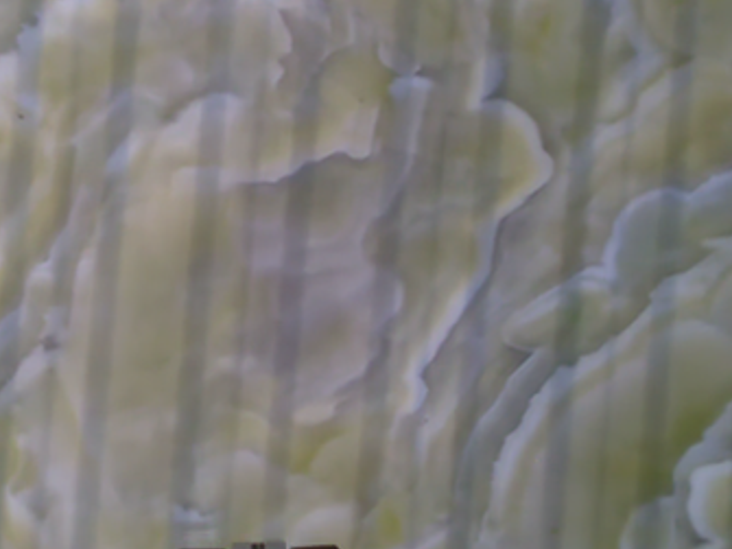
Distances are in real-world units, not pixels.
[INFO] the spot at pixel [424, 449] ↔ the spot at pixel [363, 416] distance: 3.0cm
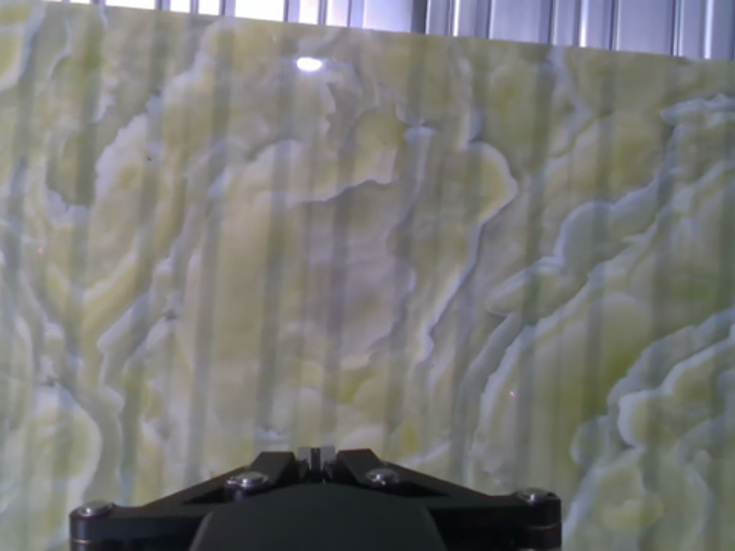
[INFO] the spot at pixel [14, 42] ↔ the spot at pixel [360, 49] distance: 21.3cm
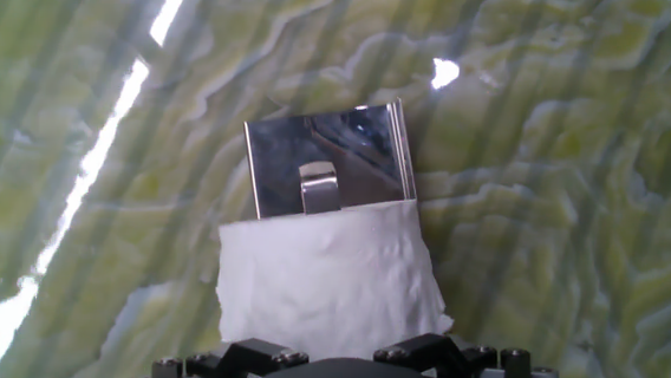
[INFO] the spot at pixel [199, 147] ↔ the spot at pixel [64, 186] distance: 8.6cm
